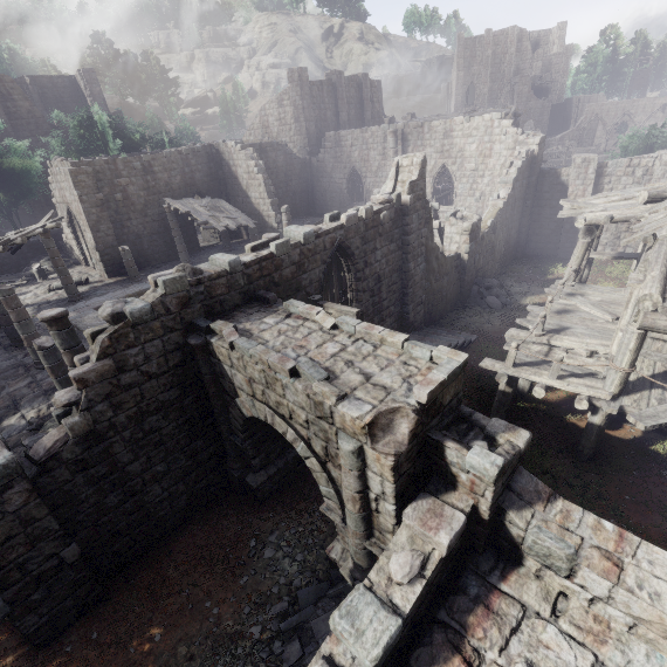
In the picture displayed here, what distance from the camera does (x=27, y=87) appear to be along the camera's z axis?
42.6 metres

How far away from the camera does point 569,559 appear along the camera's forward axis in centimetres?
509

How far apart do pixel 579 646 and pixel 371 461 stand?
3662 millimetres

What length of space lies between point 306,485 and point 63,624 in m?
5.73

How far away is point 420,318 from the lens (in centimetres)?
1664

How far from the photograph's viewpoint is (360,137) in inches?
1221

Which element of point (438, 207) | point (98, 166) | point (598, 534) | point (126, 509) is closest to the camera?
point (598, 534)

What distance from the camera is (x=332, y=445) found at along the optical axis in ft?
20.4

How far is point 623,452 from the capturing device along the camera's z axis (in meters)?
10.2

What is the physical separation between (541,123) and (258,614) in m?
84.9

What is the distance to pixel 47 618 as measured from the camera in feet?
23.5

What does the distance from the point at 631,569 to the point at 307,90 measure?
125 ft

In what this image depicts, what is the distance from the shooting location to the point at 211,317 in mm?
8856

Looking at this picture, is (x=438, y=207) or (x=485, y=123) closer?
(x=438, y=207)

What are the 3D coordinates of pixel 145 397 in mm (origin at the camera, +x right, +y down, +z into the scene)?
(-4025, 1382, 8062)

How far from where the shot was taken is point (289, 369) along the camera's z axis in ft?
20.7

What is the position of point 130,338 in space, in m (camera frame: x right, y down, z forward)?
(-4.07, 0.12, 7.58)

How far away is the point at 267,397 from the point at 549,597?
5.58m

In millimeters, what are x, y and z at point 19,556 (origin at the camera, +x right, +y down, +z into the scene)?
(-5544, 3947, 6568)

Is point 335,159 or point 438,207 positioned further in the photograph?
point 335,159

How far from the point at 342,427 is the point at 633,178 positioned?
88.5 ft

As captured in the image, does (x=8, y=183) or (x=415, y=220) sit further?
(x=8, y=183)

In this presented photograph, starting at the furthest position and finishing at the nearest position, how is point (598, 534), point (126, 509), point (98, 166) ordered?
1. point (98, 166)
2. point (126, 509)
3. point (598, 534)
